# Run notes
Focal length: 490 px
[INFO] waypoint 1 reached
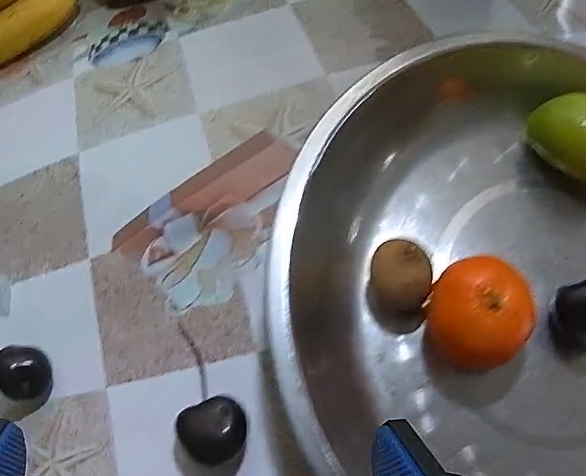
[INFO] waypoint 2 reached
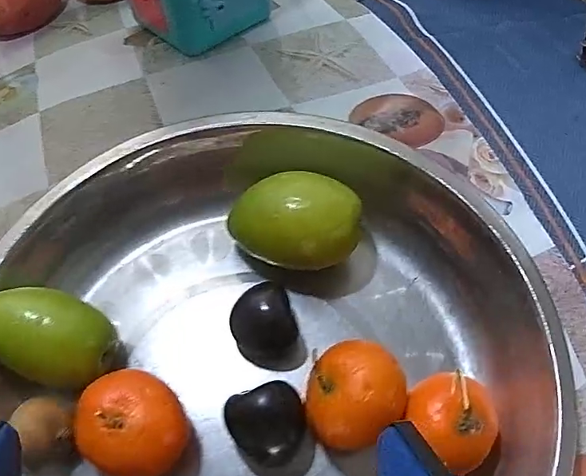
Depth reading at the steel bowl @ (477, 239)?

0.185 meters

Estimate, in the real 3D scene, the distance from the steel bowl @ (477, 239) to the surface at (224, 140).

0.113 meters

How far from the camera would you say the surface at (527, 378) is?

0.162 meters

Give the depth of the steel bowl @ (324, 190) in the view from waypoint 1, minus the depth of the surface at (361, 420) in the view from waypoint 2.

0.039 meters

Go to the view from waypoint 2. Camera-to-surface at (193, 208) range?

0.215 meters

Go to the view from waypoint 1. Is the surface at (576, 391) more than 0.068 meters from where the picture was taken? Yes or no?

Yes

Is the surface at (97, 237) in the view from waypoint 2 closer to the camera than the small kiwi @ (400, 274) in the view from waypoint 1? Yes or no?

No

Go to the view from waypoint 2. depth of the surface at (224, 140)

0.208 meters

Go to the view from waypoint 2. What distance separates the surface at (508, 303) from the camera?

0.175 meters

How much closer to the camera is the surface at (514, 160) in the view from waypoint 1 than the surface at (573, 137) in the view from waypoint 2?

0.040 meters

